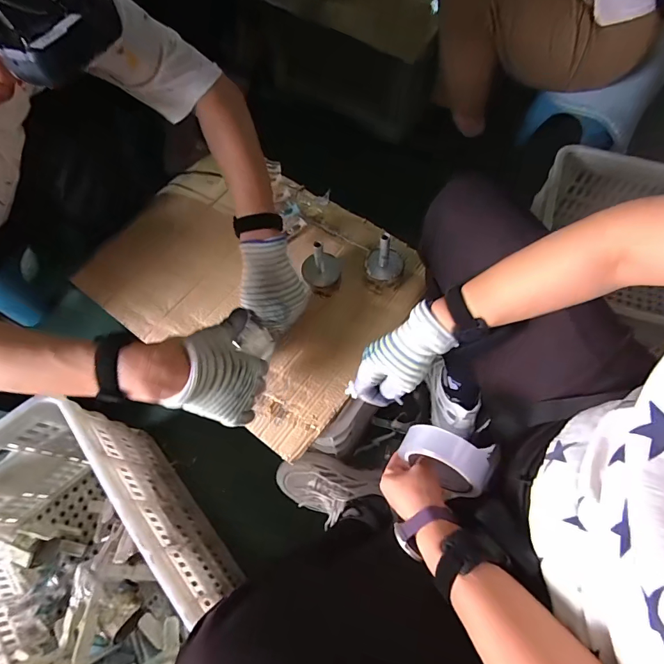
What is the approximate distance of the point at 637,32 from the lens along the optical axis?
102.1cm

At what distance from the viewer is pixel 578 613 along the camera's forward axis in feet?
1.087

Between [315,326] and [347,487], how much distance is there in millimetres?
308

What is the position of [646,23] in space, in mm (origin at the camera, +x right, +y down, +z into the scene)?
(784, -770, 1001)

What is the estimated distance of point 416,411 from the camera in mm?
829

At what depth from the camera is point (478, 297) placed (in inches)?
17.14

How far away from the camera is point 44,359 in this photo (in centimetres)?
38.7

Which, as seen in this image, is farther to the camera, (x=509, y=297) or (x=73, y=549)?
(x=73, y=549)

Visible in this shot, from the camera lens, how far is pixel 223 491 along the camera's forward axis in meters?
0.815

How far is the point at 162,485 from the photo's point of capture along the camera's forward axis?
2.446 feet

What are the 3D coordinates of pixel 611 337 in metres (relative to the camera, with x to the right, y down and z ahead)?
(0.339, 0.007, 0.482)

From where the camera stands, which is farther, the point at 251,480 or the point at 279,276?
the point at 251,480

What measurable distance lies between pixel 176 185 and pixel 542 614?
856 mm

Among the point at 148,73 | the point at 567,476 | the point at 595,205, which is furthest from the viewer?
the point at 595,205

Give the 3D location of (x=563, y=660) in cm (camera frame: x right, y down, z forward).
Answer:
(17.8, 25.2, 30.1)

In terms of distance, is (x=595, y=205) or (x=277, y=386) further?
(x=595, y=205)

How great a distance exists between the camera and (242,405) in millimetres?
486

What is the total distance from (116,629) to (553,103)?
1.589m

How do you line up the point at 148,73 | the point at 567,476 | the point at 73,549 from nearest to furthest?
1. the point at 567,476
2. the point at 148,73
3. the point at 73,549

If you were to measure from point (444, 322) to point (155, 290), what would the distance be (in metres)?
0.492

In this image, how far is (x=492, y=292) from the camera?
0.425 m

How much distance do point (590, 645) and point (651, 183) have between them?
897mm

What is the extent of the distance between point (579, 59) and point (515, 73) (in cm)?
16.3
